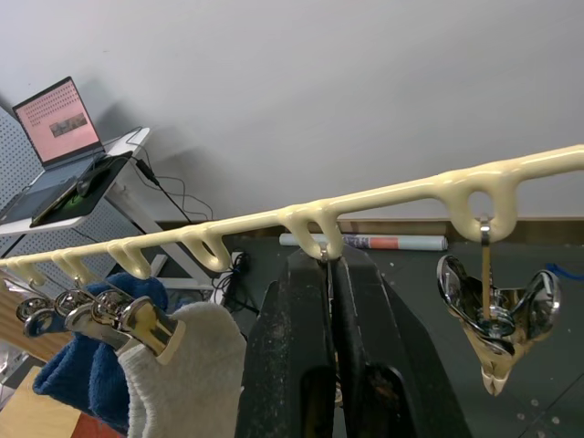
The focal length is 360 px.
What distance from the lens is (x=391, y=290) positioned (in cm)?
7.4

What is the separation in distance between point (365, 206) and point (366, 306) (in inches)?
1.07

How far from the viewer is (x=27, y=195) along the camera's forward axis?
1119 millimetres

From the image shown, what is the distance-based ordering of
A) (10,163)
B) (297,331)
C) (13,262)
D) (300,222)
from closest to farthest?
(297,331) → (300,222) → (13,262) → (10,163)

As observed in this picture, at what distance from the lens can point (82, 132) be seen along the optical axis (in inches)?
42.50

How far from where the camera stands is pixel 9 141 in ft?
4.186

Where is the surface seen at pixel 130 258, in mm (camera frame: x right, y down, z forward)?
(-51, 14, 112)

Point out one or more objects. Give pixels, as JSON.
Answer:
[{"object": "empty metal clip", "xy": [497, 306]}]

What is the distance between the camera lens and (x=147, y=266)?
11.7cm

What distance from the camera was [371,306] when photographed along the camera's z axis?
6.9 centimetres

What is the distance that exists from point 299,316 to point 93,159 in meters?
1.178

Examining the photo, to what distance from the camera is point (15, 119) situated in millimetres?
1287

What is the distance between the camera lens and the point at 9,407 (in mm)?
473

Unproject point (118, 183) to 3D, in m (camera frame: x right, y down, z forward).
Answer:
(-0.485, -0.089, 0.984)

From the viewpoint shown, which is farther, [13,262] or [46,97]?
[46,97]

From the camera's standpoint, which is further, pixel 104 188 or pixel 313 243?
pixel 104 188

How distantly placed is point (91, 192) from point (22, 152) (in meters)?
0.628
